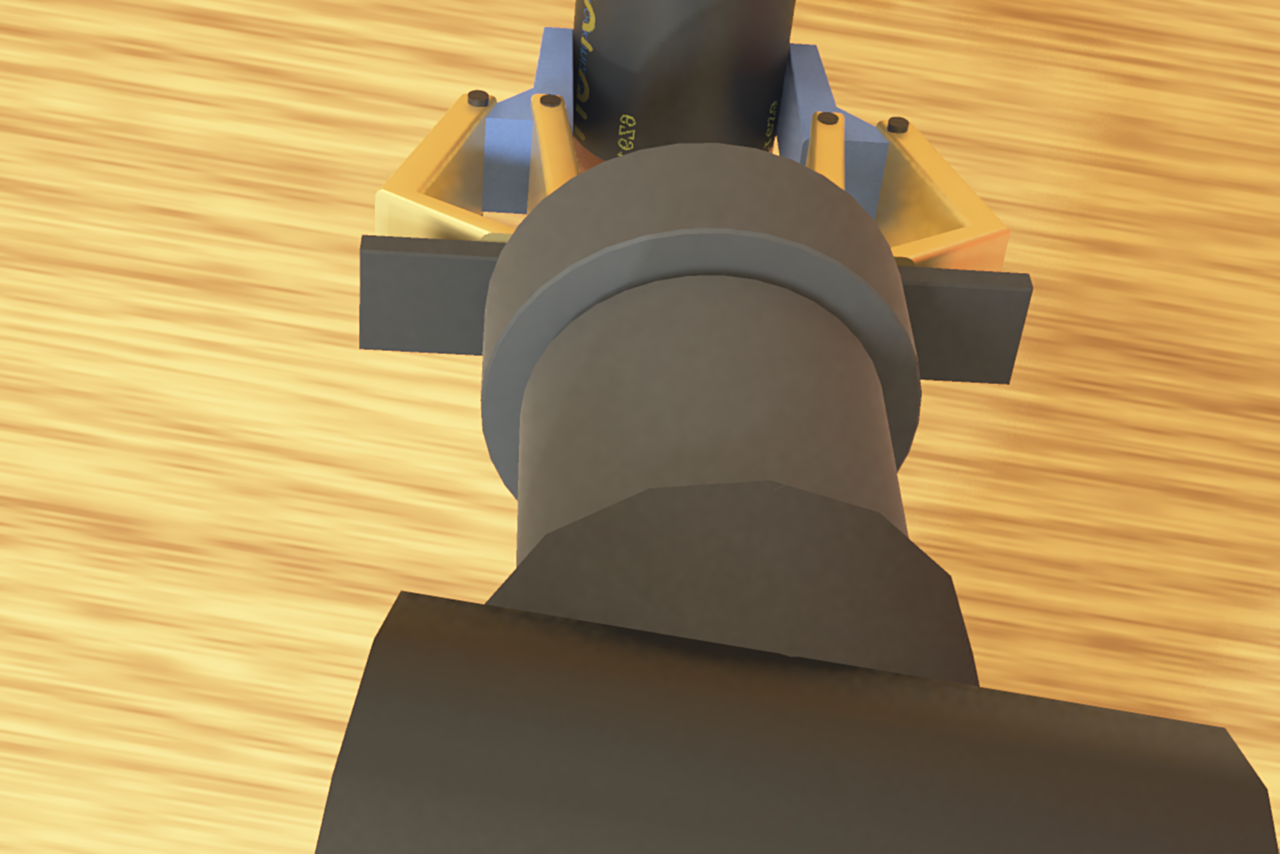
pixel (565,505) z-depth: 34 centimetres.
depth reading for pixel (853,639): 30 centimetres.
nearer of pixel (1068,742) and pixel (889,345): Pixel (1068,742).
range to pixel (778,32): 46 centimetres.
farthest of pixel (582,21) and pixel (596,457): Pixel (582,21).
